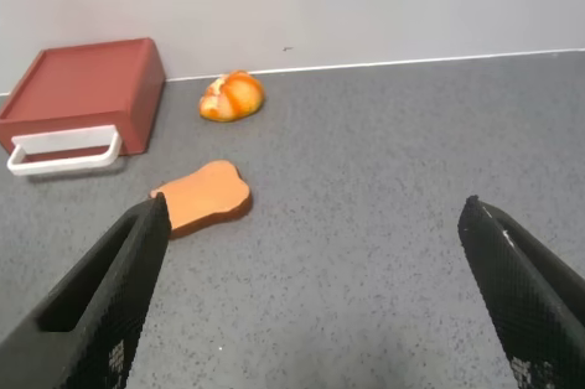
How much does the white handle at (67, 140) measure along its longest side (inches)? I'd put the white handle at (67, 140) at 6.2 in.
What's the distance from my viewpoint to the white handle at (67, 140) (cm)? Looks like 56.4 cm.
